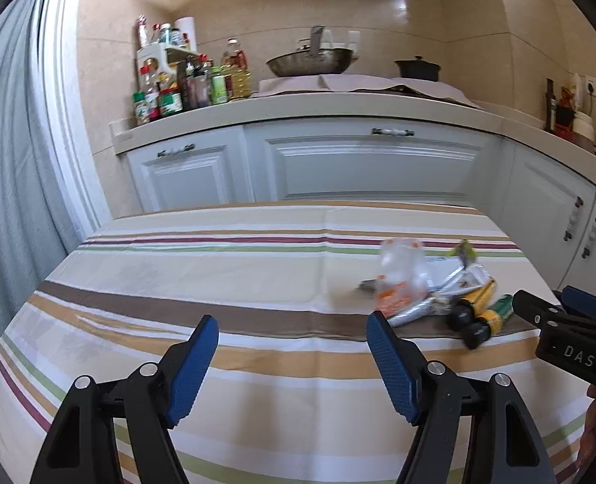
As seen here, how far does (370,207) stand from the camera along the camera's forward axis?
0.384m

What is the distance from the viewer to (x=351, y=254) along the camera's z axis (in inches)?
11.14

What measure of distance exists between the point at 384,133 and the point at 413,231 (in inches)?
15.06

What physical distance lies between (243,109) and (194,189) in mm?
275

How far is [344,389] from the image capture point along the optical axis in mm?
150

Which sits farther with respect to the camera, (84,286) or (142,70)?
(142,70)

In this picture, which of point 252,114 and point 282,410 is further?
point 252,114

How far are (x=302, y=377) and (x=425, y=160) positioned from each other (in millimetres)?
689

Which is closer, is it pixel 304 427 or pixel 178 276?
pixel 304 427

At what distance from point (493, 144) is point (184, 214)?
88.3 cm

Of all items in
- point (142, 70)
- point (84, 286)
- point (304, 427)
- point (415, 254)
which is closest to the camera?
point (304, 427)

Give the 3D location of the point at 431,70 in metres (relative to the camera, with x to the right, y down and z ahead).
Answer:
(0.503, -0.650, 0.681)

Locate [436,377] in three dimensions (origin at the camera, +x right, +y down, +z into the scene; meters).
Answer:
(0.046, 0.043, 0.064)

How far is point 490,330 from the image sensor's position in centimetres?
15.1

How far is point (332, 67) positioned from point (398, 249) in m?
0.770

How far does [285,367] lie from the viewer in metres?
0.169

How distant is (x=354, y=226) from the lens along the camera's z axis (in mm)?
337

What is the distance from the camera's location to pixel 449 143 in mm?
601

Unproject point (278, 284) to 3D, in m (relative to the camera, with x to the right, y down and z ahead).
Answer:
(-0.020, 0.043, 0.248)

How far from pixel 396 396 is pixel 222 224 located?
341 mm

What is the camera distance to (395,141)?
615 mm

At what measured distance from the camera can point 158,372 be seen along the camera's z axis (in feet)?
0.214

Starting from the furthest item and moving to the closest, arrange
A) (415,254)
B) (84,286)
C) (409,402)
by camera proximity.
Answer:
(84,286) > (415,254) > (409,402)
